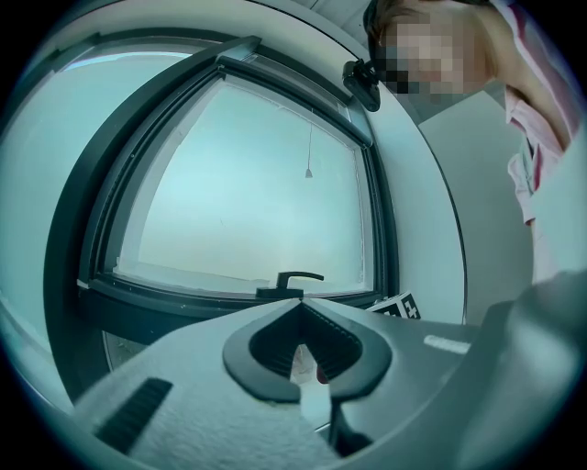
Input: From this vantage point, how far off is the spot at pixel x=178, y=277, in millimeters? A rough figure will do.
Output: Approx. 234 millimeters.
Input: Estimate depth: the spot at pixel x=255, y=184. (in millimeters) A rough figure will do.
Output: Approx. 364 millimeters.
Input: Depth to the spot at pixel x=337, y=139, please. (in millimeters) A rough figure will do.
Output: Approx. 627 millimeters.
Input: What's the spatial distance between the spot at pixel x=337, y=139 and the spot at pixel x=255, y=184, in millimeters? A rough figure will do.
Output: Approx. 549 millimeters.
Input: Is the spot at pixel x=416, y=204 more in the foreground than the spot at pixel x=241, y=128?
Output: No.
